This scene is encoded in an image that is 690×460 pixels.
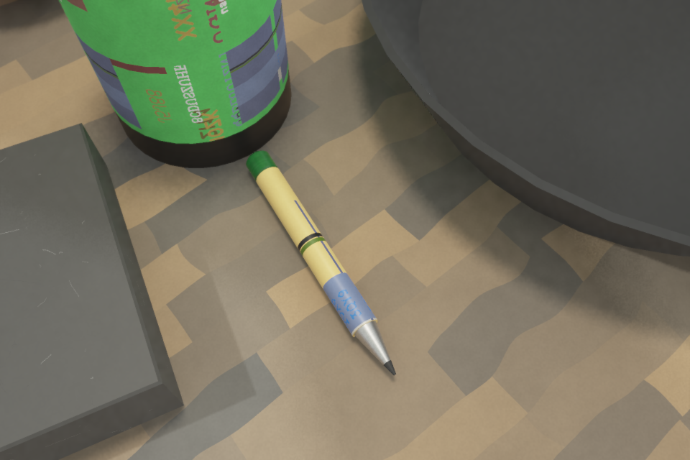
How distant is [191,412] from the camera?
18.3 centimetres

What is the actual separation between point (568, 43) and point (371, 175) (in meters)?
0.101

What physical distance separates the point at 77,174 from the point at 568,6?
20.4 cm

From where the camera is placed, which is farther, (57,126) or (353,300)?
(57,126)

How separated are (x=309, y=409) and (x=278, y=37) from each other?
0.118 meters

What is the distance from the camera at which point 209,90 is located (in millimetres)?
192

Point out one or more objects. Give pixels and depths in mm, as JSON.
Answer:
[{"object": "pen", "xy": [319, 256], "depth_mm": 198}]

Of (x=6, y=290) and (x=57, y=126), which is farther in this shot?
(x=57, y=126)

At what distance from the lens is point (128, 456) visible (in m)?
0.177

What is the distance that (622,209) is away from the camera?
0.696 feet

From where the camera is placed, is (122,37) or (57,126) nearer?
(122,37)

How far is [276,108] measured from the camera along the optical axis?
223mm

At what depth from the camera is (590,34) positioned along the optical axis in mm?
252

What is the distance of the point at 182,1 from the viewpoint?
162 mm

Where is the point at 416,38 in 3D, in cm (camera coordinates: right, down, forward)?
(2.9, -7.7, 24.8)

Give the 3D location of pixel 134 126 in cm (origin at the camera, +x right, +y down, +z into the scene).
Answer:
(-7.2, -3.6, 21.2)

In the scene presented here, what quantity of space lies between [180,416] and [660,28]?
9.28 inches

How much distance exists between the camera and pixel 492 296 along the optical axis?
20.1 cm
